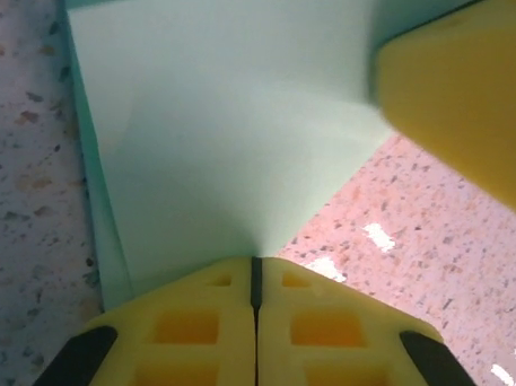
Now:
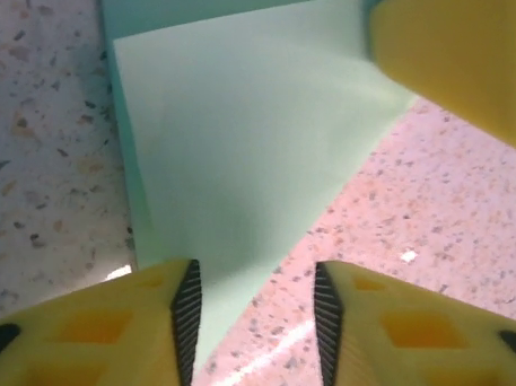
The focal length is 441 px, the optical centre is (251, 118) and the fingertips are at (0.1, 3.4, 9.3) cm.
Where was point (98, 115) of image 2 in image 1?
[46, 112]
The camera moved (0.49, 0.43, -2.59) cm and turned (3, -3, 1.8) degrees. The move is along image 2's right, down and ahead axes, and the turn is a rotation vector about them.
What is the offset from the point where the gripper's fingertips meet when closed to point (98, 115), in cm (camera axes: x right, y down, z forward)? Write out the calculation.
In image 1: (46, 112)
Lens distortion: small
Without the rotation = (46, 112) rotated by (-3, 3, -1.8) degrees = (74, 141)
Disparity in y = 141 - 115 = 26 px
Pixels from centre = 141 - 118 = 23 px
Depth = (focal length × move down - pixels from centre × move ahead) / disparity = (441 × 0.43 - 23 × (-2.59)) / 26 = (189.63 - (-59.57)) / 26 = 249.2 / 26 = 9.6 cm
Right of the camera = (x - centre x) × depth / focal length = (98 - 251) × 9.6 / 441 = -3.3 cm
Down from the camera = (y - centre y) × depth / focal length = (115 - 118) × 9.6 / 441 = -0.1 cm
Offset = (right, down, depth) - fingertips = (-3.3, -0.1, 9.6) - (0.1, 3.4, 9.3) = (-3.4, -3.5, 0.3) cm
If I closed now, would that point be between the fingertips? no
